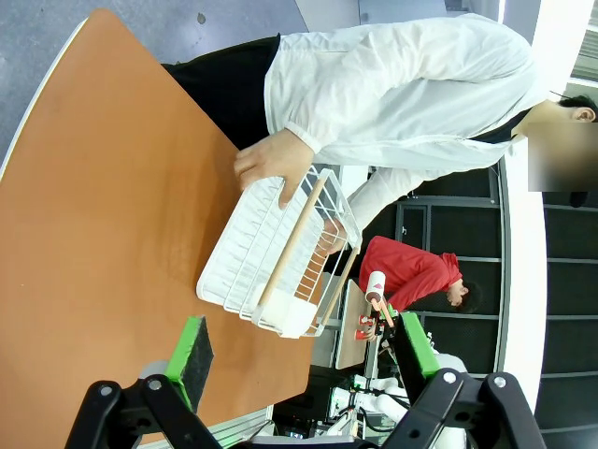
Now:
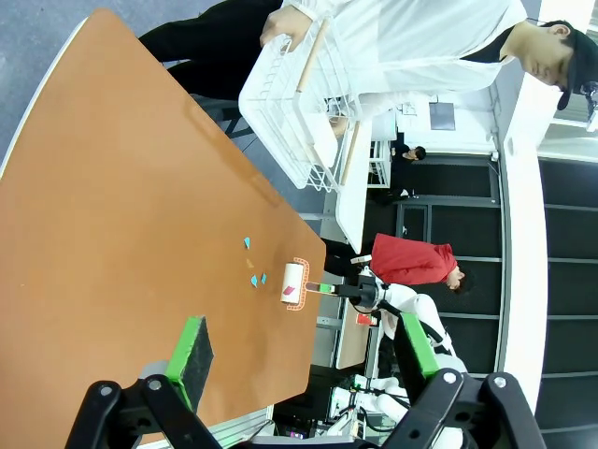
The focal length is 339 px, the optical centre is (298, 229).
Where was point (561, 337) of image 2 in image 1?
[560, 337]
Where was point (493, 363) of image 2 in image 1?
[493, 363]
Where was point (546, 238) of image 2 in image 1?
[545, 238]
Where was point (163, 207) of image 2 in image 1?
[163, 207]
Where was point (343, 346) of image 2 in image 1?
[342, 346]
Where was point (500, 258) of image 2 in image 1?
[499, 258]
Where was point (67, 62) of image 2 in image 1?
[67, 62]
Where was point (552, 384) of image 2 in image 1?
[552, 384]
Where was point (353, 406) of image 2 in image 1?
[353, 406]
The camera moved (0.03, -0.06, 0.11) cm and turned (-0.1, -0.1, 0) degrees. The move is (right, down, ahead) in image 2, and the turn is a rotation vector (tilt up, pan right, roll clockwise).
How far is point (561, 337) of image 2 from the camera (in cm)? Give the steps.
Match in image 1: (560, 337)
Lens distortion: too large to triangulate
Depth by eye ≈ 235.6 cm
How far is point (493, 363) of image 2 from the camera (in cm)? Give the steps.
Match in image 1: (493, 363)
Lens distortion: too large to triangulate
Depth by eye ≈ 259.5 cm
